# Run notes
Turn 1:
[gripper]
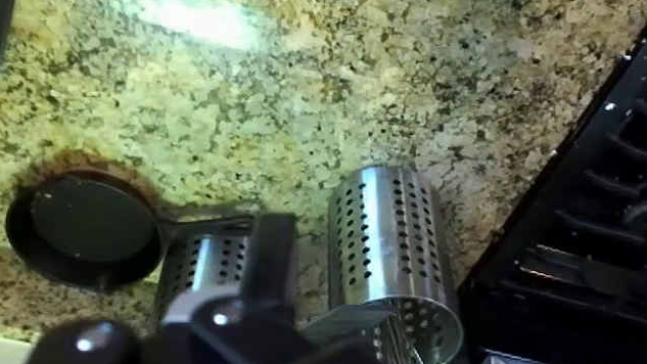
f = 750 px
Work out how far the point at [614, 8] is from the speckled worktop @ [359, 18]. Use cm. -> 22.6 cm
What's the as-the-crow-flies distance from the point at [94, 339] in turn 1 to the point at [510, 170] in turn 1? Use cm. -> 69.6 cm
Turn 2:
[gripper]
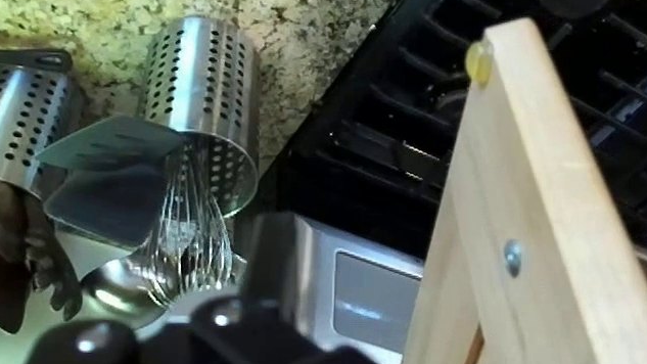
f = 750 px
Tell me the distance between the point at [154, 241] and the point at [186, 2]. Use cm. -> 25.2 cm
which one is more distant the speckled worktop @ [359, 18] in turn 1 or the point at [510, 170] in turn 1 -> the point at [510, 170] in turn 1
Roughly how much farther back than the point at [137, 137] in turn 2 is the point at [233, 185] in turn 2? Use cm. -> 12.5 cm
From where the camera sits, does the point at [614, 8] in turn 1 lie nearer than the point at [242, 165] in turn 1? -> yes
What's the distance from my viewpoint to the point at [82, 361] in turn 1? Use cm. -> 10.4 cm
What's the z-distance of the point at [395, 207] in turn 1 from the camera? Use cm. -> 71.5 cm
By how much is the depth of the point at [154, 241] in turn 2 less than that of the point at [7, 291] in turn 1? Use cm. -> 12.1 cm
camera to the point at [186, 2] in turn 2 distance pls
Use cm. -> 76.3 cm
